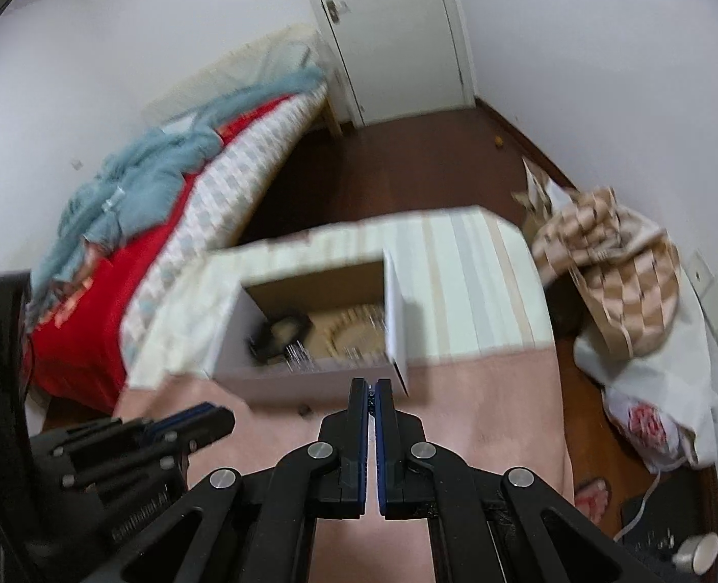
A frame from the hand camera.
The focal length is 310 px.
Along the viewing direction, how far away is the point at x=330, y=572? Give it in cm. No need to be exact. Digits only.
18
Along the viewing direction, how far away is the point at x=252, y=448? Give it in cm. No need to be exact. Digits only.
28
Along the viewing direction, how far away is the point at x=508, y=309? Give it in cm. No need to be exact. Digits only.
30
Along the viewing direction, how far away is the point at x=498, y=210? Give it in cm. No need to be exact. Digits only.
110
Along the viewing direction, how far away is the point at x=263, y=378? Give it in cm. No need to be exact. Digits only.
26
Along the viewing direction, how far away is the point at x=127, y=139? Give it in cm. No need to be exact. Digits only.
194
